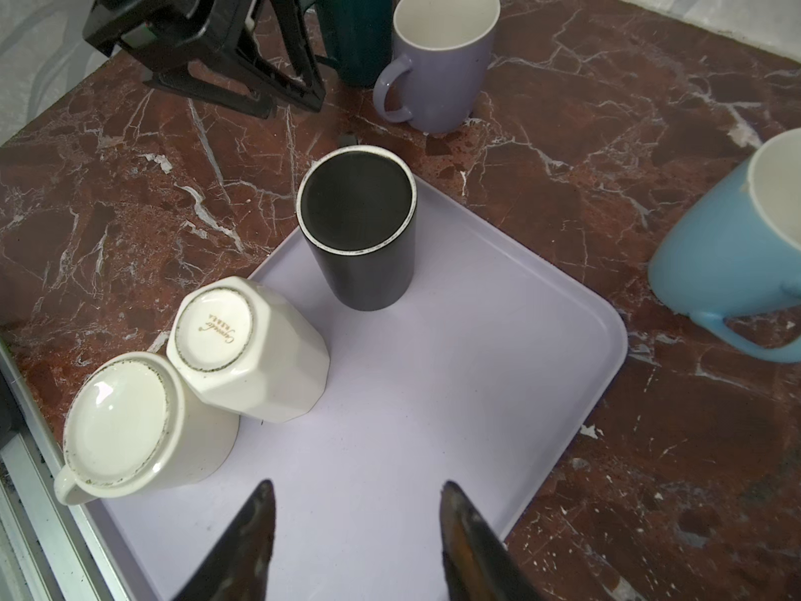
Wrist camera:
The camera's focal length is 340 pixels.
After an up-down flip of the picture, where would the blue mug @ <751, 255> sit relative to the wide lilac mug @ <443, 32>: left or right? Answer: Right
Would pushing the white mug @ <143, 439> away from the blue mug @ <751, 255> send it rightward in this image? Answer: No
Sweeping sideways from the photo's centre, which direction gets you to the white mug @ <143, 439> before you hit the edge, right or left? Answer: Left
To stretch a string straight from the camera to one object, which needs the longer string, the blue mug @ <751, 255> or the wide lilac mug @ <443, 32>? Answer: The wide lilac mug
